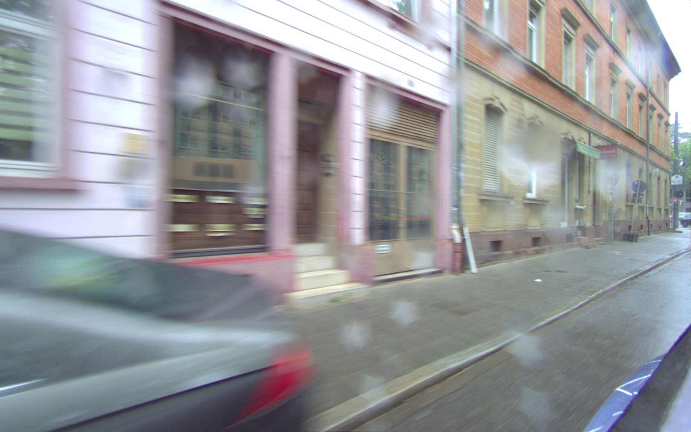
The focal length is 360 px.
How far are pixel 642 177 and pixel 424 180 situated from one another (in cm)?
1961

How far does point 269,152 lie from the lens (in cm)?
501

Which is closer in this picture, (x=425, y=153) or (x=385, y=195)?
(x=425, y=153)

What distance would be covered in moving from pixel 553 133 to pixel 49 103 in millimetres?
12698

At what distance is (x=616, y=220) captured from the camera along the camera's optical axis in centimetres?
1751

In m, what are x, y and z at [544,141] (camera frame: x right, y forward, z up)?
(6.32, 11.09, 2.11)

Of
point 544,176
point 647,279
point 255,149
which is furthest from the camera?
point 544,176

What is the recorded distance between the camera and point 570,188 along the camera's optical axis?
13242 millimetres

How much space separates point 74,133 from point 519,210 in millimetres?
9949

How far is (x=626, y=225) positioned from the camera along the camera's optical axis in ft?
58.0

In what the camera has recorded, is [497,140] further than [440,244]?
Yes

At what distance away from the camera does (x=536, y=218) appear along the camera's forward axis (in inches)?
424

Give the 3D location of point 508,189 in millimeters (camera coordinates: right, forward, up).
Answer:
(4448, 9483, 574)

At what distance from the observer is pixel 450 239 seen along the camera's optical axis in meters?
7.63

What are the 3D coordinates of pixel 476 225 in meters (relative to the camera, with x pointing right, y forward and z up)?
(3.18, 8.39, -0.32)

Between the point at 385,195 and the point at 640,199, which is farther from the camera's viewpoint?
the point at 640,199

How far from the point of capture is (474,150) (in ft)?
27.4

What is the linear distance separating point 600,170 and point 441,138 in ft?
39.1

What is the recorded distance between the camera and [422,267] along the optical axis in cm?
735

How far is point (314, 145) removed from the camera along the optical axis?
629cm

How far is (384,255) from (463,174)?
2.75m

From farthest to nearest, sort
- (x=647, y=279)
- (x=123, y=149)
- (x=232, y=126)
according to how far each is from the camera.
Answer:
(x=647, y=279), (x=232, y=126), (x=123, y=149)

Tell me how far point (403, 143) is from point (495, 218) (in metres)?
3.70
